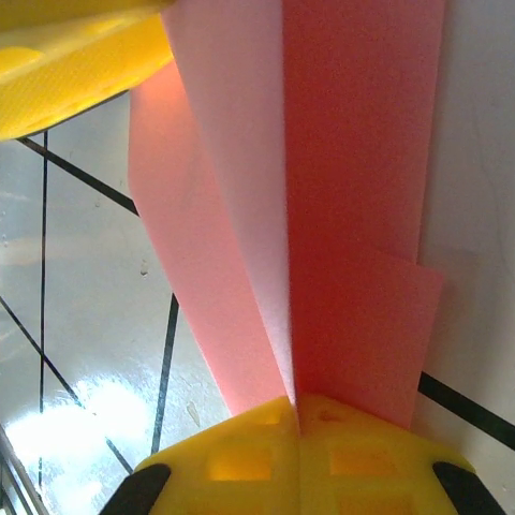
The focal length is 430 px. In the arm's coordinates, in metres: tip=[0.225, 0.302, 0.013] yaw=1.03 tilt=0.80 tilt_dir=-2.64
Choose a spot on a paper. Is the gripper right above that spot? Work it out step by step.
Paper: at (363, 215)
Where the gripper would land: (308, 412)
Offset right in the image: about 0.016 m
Offset up in the image: about 0.045 m
Image right, in the arm's axes = (cos(yaw), sin(yaw)) = (cos(1.03), sin(1.03)) = (0.515, 0.857)
Image up, in the arm's axes = (-sin(yaw), cos(yaw)) = (-0.857, 0.515)
Move = offset right * image right + offset up * image up = 0.016 * (0.515, 0.857) + 0.045 * (-0.857, 0.515) = (-0.030, 0.037) m
Target = tip + move = (0.225, 0.302) + (-0.030, 0.037) = (0.195, 0.339) m
Length of the move = sqrt((-0.030)^2 + 0.037^2) = 0.048 m
Lined up (within 0.02 m)? 0.048 >= 0.02, so no
